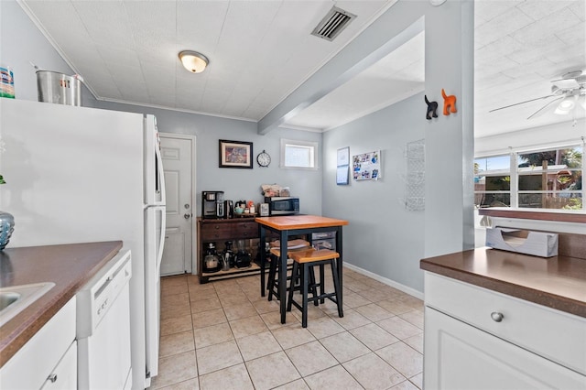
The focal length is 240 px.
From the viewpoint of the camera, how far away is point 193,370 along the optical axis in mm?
1703

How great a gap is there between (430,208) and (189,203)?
3349mm

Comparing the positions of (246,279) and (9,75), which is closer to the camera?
(9,75)

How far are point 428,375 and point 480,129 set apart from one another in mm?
5136

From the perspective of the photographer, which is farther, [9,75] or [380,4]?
[380,4]

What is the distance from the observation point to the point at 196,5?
1.62m

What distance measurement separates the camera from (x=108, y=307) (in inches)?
40.3

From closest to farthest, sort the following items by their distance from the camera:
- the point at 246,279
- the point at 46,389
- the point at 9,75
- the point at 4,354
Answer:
the point at 4,354
the point at 46,389
the point at 9,75
the point at 246,279

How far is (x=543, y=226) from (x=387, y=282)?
237 centimetres

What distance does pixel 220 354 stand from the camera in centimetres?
187

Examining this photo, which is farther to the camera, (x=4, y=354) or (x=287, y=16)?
(x=287, y=16)

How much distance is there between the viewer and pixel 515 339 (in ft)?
2.49

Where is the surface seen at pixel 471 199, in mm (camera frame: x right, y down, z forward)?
(897, 21, 1225)

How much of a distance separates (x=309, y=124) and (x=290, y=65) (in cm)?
209

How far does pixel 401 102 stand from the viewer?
3100 mm

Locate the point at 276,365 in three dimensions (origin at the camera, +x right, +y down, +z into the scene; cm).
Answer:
(-12, 123, 175)

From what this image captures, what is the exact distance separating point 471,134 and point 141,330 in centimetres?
214

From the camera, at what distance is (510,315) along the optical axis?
769 mm

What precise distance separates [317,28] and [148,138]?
4.65 ft

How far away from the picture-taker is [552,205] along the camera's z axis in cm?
445

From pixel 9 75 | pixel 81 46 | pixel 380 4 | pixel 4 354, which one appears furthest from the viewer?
pixel 81 46

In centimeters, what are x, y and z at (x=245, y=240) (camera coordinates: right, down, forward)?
(-79, 76, 407)

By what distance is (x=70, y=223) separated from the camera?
4.17ft
